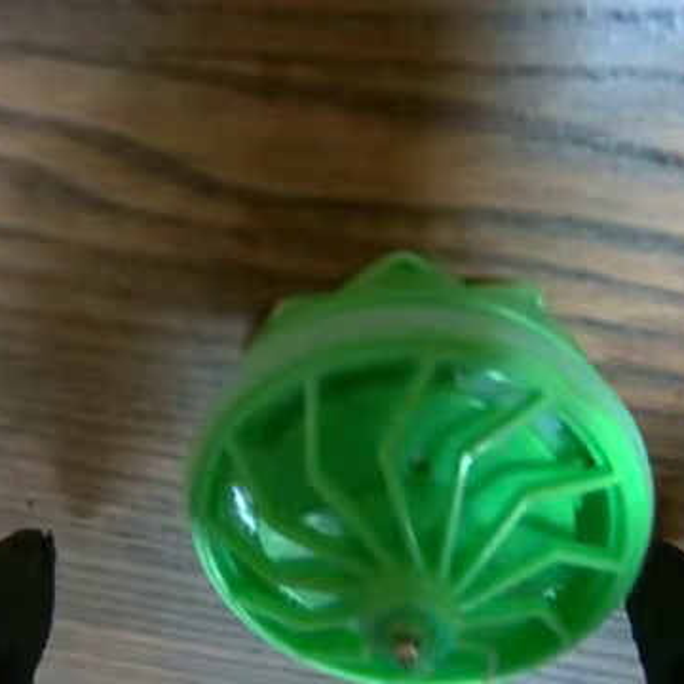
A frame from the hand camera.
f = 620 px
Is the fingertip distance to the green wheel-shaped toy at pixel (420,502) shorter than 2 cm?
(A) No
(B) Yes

A

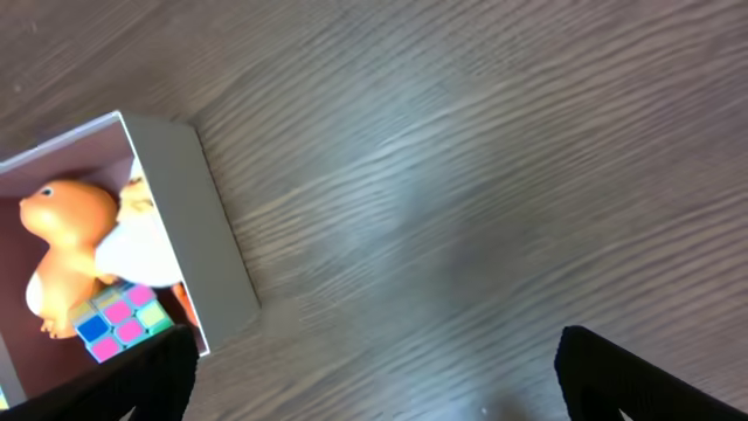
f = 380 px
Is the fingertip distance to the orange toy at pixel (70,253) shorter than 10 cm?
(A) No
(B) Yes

A

